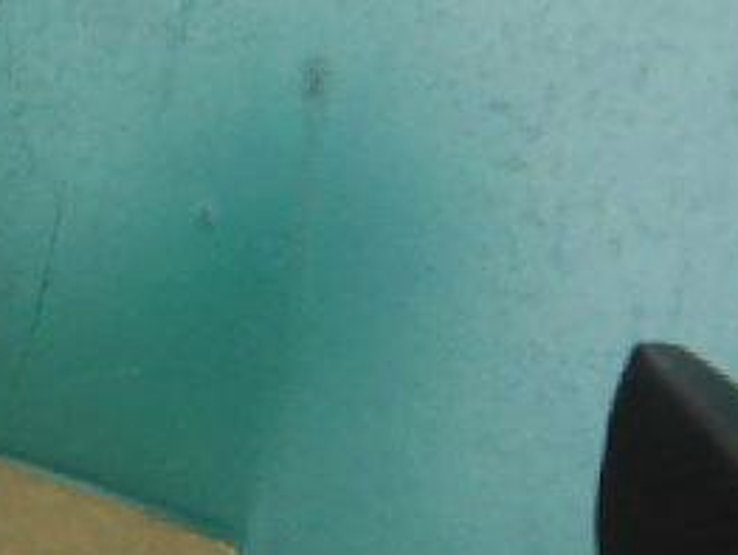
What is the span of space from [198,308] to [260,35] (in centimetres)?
6.0

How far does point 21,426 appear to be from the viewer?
299 millimetres

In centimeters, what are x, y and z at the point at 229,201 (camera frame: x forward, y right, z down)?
(29.5, -2.9, -1.6)

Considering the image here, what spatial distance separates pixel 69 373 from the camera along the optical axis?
29.8 cm

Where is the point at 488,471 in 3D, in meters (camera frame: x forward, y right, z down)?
(0.305, 0.024, 0.039)

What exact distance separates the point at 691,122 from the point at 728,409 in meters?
0.19

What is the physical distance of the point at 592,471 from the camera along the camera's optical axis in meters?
0.31

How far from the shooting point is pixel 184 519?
303 mm

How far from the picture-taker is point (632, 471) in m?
0.12

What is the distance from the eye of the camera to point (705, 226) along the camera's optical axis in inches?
11.84

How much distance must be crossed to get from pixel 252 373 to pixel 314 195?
40 mm

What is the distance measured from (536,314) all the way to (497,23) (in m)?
0.06

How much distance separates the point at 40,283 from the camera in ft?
0.97

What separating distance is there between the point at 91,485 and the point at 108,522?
16mm

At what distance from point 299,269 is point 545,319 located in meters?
0.05

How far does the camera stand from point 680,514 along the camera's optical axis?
112 millimetres

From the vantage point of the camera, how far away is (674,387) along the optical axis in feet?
0.38

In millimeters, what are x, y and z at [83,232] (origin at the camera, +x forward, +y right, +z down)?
(295, -61, -9)
